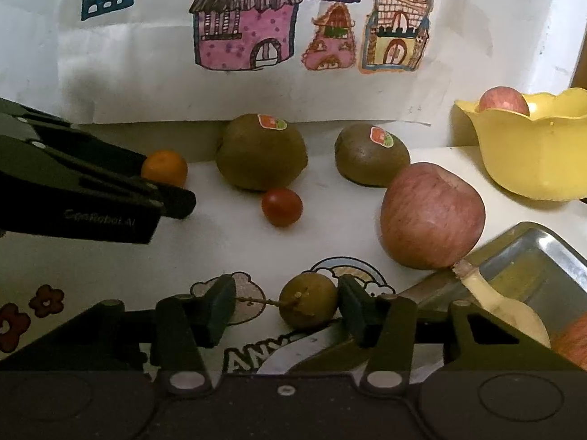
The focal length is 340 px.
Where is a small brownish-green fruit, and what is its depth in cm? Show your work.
Position in the image: (368, 155)
Edges: (356, 183), (384, 130)
Apparent size = √((384 - 356)² + (183 - 130)²) = 60 px
Actual size ≈ 4.8 cm
Distance from the camera = focal length × actual size / apparent size = 340 × 4.8 / 60 = 27.2 cm
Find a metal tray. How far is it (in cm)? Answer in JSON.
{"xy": [528, 264], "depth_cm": 21.7}
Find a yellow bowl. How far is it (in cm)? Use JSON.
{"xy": [558, 153], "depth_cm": 22.0}
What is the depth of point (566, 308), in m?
0.181
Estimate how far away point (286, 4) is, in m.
0.212
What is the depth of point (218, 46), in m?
0.214
